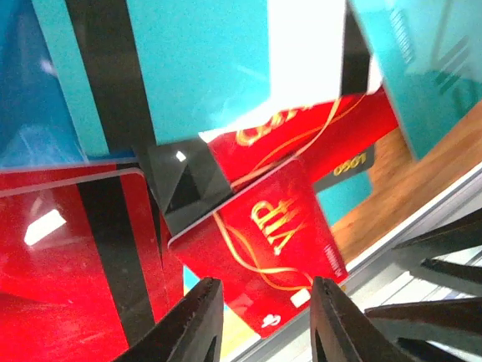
Prompt: Discarding the one that sits lower in the picture, which of the red VIP credit card @ (266, 242) or the blue VIP card @ (428, 29) is kept?
Response: the blue VIP card

Prompt: Relative to the blue VIP card @ (428, 29), is the camera's pointing error a rightward one?
Response: no

Prompt: If the arm reached for the image centre instead of the blue VIP card @ (428, 29), which way would it be off from the blue VIP card @ (428, 29), right or left?
Response: left

Prompt: If a waterline drawn on the image rose steadily from its bottom edge, which of the red VIP credit card @ (266, 242) or the blue VIP card @ (428, 29) would it reach first?
Response: the red VIP credit card

